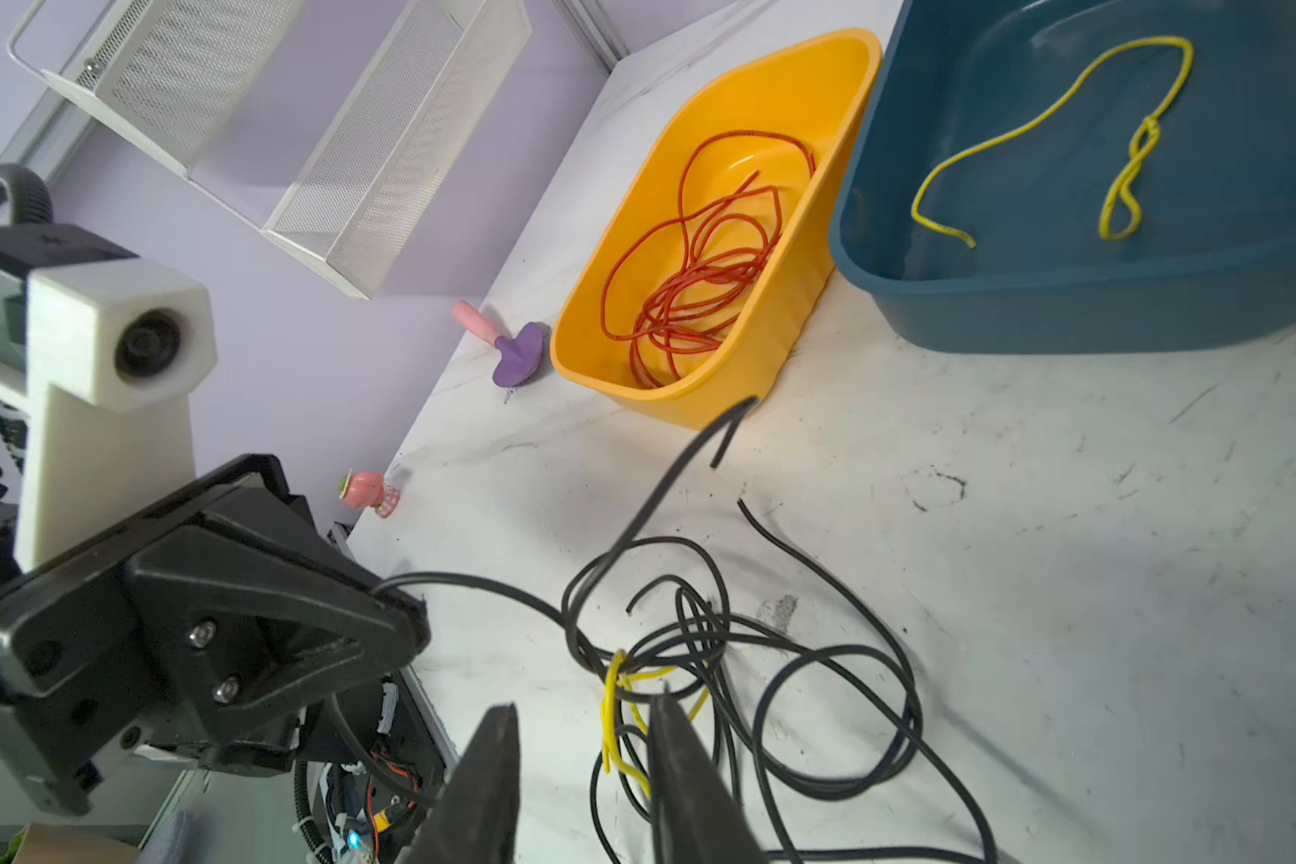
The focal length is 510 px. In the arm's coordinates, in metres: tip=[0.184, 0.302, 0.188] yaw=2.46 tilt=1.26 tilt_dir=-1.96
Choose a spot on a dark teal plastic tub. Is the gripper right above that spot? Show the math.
Dark teal plastic tub: pixel (1140, 277)
Spot straight below the gripper: (872, 798)
Offset right in the image ≈ 0.140 m
Offset up in the image ≈ 0.112 m
Image right, in the arm's axes = (cos(yaw), sin(yaw)) = (cos(2.46), sin(2.46)) = (-0.777, 0.630)
Image up, in the arm's axes = (-sin(yaw), cos(yaw)) = (-0.630, -0.777)
Move = offset right × image right + offset up × image up = 0.140 × (-0.777, 0.630) + 0.112 × (-0.630, -0.777) = (-0.179, 0.001) m
New position = tip + move = (0.184, 0.302) + (-0.179, 0.001) = (0.005, 0.303) m
Distance to move = √((-0.179)² + 0.001²) = 0.179 m
Lined up (within 0.02 m)? 0.179 ≥ 0.02, so no
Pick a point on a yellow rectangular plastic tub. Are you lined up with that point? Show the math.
Yellow rectangular plastic tub: pixel (799, 92)
Spot straight below the gripper: (872, 798)
Offset right in the image ≈ 0.099 m (measured in the arm's xy plane; from this camera angle, the point appears left of the landing spot)
Offset up in the image ≈ 0.364 m
Image right, in the arm's axes = (cos(yaw), sin(yaw)) = (cos(2.46), sin(2.46)) = (-0.777, 0.630)
Image up, in the arm's axes = (-sin(yaw), cos(yaw)) = (-0.630, -0.777)
Move = offset right × image right + offset up × image up = 0.099 × (-0.777, 0.630) + 0.364 × (-0.630, -0.777) = (-0.306, -0.220) m
New position = tip + move = (0.184, 0.302) + (-0.306, -0.220) = (-0.122, 0.082) m
Distance to move = √((-0.306)² + (-0.220)²) = 0.377 m
Lined up (within 0.02 m)? 0.377 ≥ 0.02, so no
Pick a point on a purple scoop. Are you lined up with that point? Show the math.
Purple scoop: pixel (523, 349)
Spot straight below the gripper: (872, 798)
Offset right in the image ≈ -0.203 m
Offset up in the image ≈ 0.371 m
Image right, in the arm's axes = (cos(yaw), sin(yaw)) = (cos(2.46), sin(2.46)) = (-0.777, 0.630)
Image up, in the arm's axes = (-sin(yaw), cos(yaw)) = (-0.630, -0.777)
Move = offset right × image right + offset up × image up = -0.203 × (-0.777, 0.630) + 0.371 × (-0.630, -0.777) = (-0.076, -0.416) m
New position = tip + move = (0.184, 0.302) + (-0.076, -0.416) = (0.108, -0.114) m
Distance to move = √((-0.076)² + (-0.416)²) = 0.423 m
Lined up (within 0.02 m)? 0.423 ≥ 0.02, so no
